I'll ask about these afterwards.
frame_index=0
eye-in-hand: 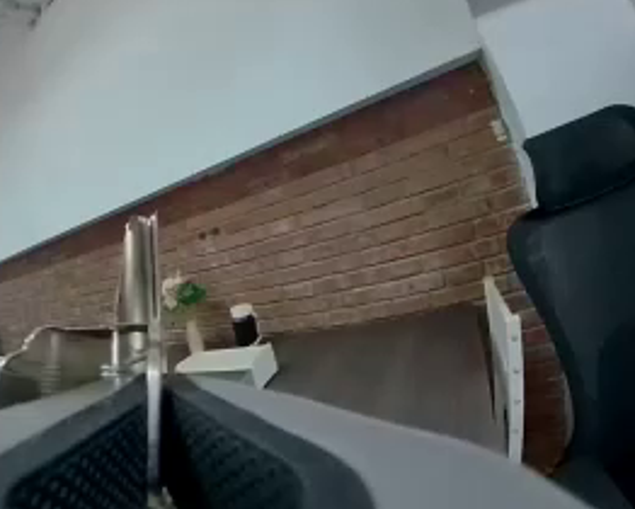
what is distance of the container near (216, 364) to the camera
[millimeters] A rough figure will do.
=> 967
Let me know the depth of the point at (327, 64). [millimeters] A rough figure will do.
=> 1053
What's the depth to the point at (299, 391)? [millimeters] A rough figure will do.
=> 904
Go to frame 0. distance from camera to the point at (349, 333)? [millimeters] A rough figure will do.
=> 1251
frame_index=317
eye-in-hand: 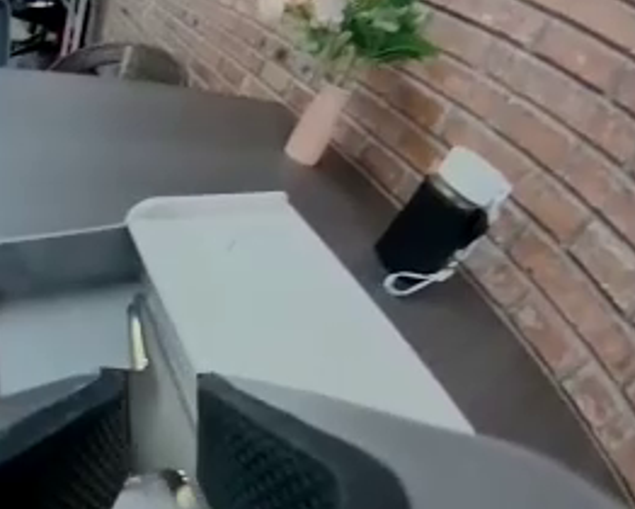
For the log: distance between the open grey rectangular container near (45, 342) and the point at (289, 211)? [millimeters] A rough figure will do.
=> 211
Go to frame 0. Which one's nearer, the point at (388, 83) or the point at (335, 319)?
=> point at (388, 83)
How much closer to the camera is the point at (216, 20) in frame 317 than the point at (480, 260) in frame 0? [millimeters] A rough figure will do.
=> 208
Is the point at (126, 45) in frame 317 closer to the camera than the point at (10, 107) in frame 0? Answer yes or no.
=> yes
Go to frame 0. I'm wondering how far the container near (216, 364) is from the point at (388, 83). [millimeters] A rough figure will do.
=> 910
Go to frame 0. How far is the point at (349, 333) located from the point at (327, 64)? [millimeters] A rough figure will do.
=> 839
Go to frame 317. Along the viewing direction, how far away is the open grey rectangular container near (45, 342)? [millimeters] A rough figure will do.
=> 187
